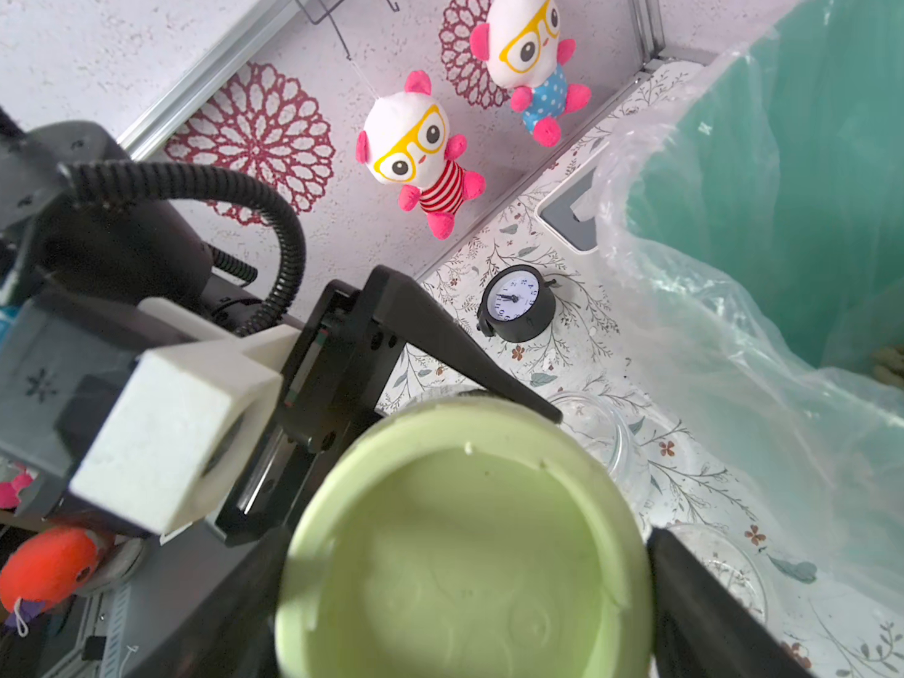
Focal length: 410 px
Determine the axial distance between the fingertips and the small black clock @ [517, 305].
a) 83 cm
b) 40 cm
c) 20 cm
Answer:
b
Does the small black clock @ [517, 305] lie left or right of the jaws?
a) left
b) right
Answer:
b
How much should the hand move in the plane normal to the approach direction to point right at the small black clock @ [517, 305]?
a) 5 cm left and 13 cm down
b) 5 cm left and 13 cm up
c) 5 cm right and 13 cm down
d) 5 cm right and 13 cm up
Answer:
c
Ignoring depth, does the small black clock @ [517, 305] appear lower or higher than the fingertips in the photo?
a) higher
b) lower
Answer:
a
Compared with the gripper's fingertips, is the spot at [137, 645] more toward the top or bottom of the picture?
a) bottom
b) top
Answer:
a
